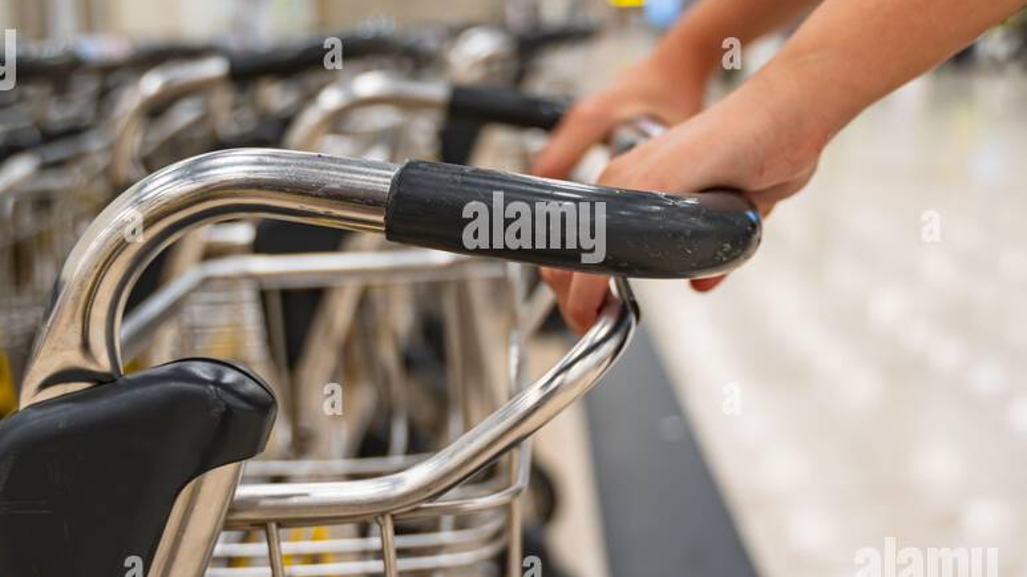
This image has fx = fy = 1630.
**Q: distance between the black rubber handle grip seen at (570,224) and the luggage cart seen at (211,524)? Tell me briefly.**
Around 0.191m.

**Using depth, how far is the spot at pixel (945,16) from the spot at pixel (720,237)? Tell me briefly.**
Roughly 0.149m.

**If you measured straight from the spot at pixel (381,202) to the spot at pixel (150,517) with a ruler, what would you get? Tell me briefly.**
I get 0.153m.

